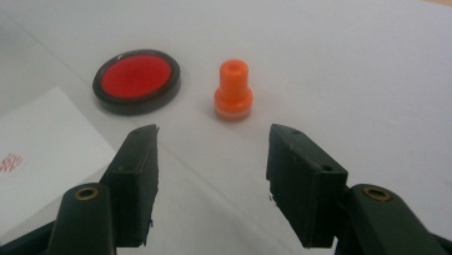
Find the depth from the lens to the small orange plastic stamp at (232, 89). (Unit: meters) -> ~0.171 m.
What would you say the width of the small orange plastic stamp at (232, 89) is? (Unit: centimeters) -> ~2.1 cm.
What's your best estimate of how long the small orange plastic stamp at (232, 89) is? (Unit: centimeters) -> ~4.0 cm.
